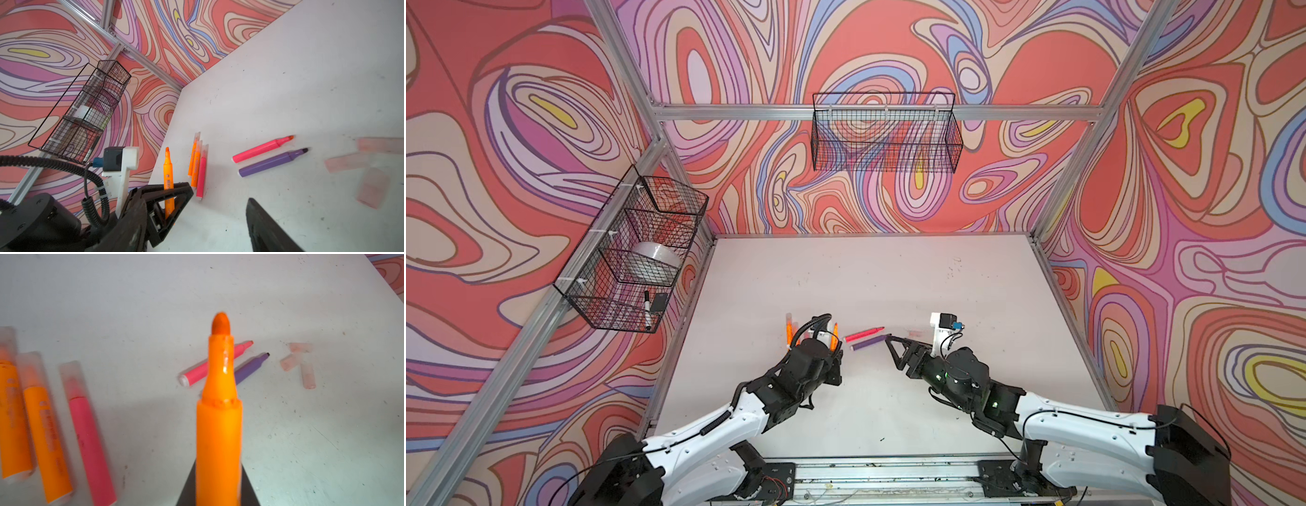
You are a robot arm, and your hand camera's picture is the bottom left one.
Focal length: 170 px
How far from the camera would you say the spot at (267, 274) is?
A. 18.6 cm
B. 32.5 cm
B. 32.5 cm
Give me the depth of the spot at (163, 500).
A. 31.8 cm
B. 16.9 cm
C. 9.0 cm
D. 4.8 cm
B. 16.9 cm
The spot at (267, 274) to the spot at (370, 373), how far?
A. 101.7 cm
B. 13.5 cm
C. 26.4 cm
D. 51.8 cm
C. 26.4 cm
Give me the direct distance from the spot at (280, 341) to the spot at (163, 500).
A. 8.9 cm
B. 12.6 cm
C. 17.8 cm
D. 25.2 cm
D. 25.2 cm
